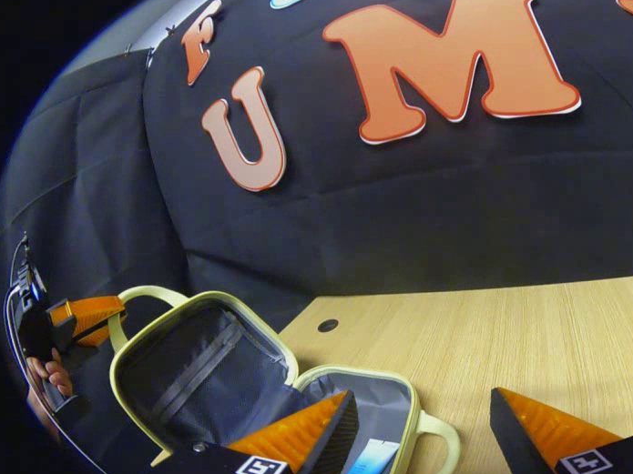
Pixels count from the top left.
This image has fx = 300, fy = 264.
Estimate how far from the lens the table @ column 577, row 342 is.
Around 281 millimeters
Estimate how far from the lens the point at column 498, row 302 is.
Around 469 millimeters
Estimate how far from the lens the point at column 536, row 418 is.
Around 72 millimeters
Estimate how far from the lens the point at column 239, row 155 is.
Around 692 millimeters
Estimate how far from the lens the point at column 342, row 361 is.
Around 517 millimeters
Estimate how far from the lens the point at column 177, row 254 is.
Around 939 millimeters
